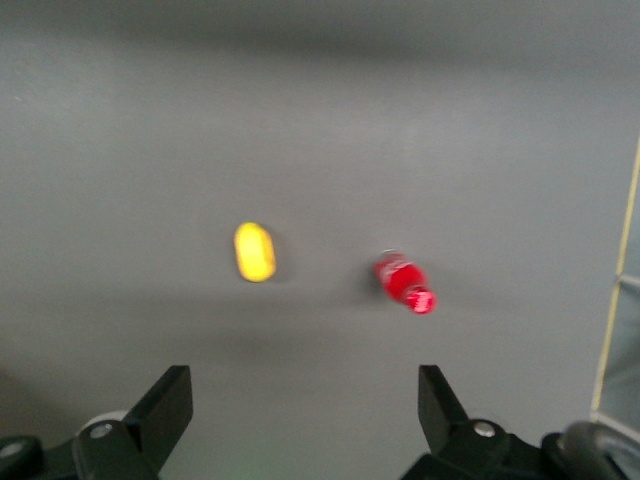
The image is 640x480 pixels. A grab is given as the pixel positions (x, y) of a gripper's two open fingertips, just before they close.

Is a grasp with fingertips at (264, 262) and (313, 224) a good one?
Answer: No

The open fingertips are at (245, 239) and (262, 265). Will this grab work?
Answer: No

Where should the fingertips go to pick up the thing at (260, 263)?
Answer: [[234, 253], [276, 248]]

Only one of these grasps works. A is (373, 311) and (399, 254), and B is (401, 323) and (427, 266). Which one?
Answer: B

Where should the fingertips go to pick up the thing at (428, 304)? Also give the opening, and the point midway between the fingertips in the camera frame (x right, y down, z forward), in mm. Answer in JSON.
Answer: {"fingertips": [[393, 308], [427, 275]], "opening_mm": 53, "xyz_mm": [96, 58, 434]}

